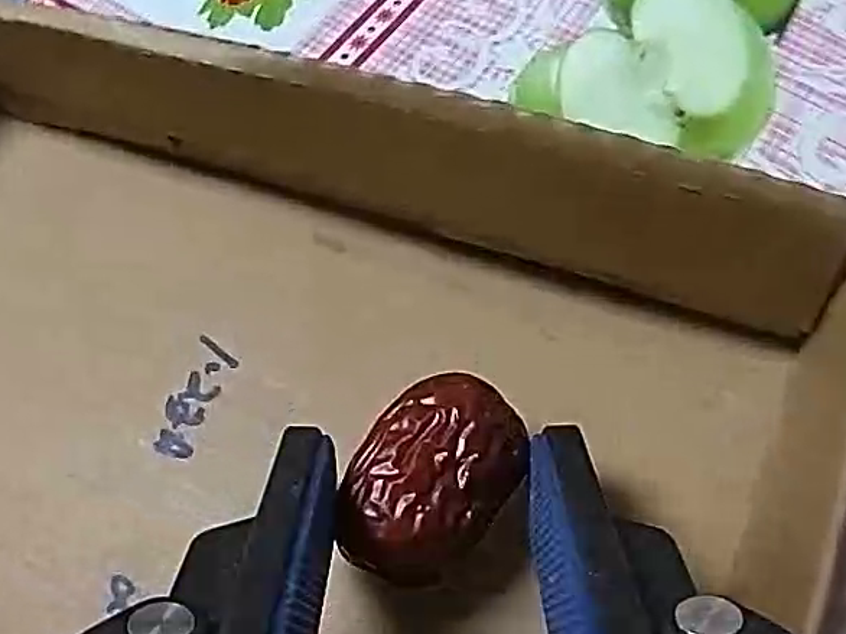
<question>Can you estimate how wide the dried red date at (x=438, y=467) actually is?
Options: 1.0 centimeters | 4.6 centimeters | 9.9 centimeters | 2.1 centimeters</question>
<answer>2.1 centimeters</answer>
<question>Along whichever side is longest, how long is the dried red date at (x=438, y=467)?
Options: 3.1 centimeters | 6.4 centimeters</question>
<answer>3.1 centimeters</answer>
